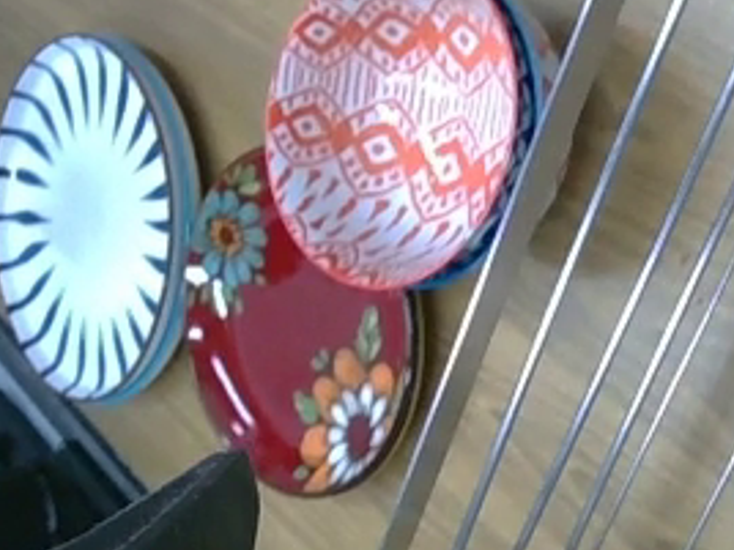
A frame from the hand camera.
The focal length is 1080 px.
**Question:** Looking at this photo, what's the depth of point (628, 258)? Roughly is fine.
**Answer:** 0.39 meters.

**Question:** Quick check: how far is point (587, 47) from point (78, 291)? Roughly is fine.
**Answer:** 0.44 meters.

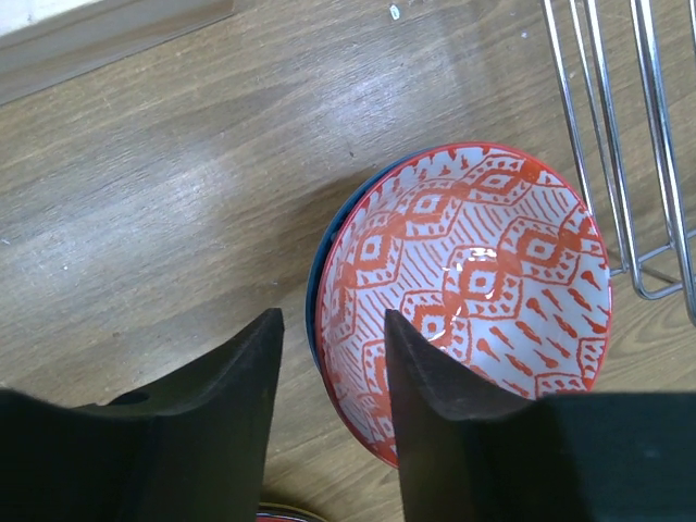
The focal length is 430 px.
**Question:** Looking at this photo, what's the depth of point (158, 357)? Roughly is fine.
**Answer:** 0.20 meters.

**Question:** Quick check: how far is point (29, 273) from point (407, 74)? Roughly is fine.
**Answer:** 0.19 meters.

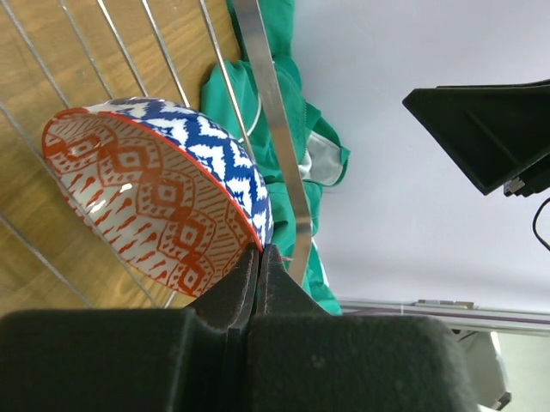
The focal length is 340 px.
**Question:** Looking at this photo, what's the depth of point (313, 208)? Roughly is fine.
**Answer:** 0.42 meters.

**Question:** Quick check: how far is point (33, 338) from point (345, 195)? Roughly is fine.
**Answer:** 0.59 meters.

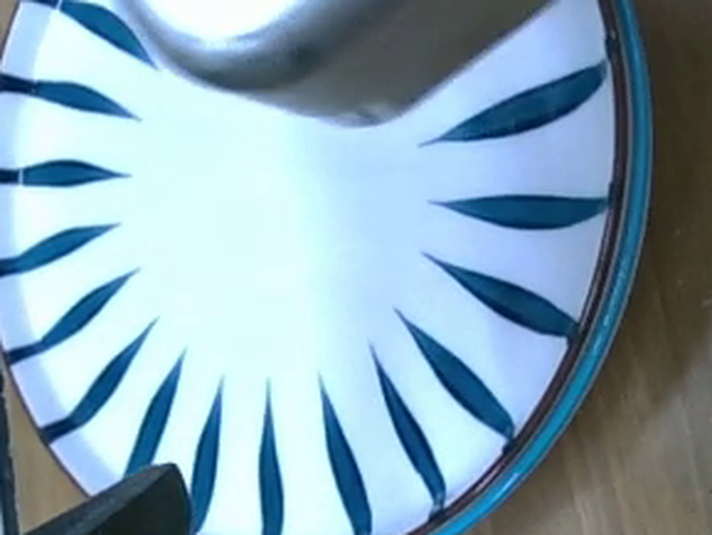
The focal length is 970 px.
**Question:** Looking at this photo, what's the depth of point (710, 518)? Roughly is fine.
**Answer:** 0.21 meters.

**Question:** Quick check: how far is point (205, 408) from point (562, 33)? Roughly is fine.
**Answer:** 0.14 meters.

